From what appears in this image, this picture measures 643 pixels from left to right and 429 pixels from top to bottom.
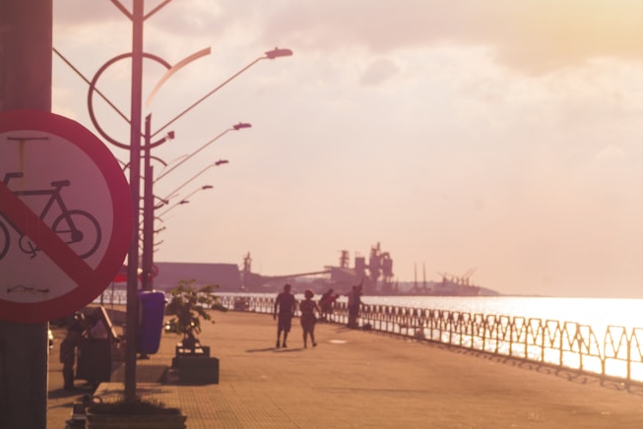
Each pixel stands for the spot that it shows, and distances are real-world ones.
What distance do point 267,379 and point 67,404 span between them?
5.01 metres

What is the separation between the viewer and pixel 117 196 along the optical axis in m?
4.09

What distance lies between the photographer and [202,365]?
22.1 meters

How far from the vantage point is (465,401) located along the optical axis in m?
20.3

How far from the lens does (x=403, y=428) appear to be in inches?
619

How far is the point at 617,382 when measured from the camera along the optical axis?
2710cm

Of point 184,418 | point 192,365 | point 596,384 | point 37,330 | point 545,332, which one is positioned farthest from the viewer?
point 545,332

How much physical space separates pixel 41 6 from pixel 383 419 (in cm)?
1332

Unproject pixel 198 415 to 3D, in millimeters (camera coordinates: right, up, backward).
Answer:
(-1668, -2730, -16429)

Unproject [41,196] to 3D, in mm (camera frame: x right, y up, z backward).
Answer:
(-932, 61, -4042)

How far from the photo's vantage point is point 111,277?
4034 mm

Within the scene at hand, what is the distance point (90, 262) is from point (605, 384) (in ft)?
79.4

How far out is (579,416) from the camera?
60.7 feet

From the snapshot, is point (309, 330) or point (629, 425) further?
point (309, 330)

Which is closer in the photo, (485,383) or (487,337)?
(485,383)

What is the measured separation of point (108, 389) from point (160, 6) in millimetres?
6550

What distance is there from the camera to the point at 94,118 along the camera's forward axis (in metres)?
14.6

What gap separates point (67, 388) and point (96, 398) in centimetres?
588

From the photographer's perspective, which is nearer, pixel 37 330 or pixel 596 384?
pixel 37 330

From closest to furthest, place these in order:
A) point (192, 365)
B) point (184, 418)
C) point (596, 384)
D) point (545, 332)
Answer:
point (184, 418) → point (192, 365) → point (596, 384) → point (545, 332)

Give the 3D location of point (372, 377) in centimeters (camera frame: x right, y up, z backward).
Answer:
(107, -340, -2541)

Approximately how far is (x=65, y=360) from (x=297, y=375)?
4.94 meters

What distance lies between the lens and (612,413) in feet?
62.9
